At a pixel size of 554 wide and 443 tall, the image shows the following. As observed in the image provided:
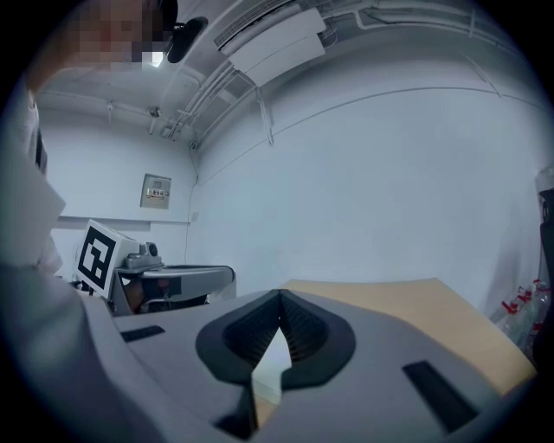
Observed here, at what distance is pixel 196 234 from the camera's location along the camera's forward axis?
6.403 ft

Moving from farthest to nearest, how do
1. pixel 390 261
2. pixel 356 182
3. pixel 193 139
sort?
pixel 193 139 → pixel 356 182 → pixel 390 261

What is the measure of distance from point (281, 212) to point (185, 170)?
206.1 centimetres

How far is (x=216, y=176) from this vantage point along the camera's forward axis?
1.693 metres

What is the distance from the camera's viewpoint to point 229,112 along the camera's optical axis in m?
1.546

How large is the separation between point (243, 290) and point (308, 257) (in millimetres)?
861

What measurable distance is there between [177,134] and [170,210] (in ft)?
4.439

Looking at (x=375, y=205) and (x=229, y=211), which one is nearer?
(x=375, y=205)

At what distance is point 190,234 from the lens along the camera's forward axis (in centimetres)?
194.1

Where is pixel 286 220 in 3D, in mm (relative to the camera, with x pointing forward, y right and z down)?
(1066, 64, -27)

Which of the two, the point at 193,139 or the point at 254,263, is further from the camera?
the point at 193,139

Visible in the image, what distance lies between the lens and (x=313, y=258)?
36.45 inches

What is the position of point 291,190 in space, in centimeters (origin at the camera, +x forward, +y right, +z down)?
(105.2, 10.7, -27.1)

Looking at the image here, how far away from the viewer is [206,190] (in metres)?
1.837

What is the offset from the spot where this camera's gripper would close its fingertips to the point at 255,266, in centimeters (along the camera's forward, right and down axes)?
(112.3, -21.4, 37.2)

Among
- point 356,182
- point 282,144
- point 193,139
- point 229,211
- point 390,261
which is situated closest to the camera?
point 390,261

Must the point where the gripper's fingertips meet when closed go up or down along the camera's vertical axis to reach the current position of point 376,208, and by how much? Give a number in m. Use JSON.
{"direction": "up", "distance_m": 0.151}

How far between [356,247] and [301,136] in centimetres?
100.0

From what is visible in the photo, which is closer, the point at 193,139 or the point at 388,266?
the point at 388,266

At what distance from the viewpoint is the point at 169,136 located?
63.57 inches

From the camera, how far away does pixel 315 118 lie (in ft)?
3.086

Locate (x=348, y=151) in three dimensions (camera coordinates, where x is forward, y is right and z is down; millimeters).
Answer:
(805, 505, -518)

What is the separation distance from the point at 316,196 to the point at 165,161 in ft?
8.003

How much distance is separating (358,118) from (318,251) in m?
1.072

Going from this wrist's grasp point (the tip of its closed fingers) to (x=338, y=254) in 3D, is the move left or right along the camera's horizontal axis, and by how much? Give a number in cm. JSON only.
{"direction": "right", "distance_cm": 41.4}

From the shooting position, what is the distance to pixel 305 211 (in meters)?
0.979

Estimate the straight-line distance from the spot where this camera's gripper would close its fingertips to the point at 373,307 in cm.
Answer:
62.8
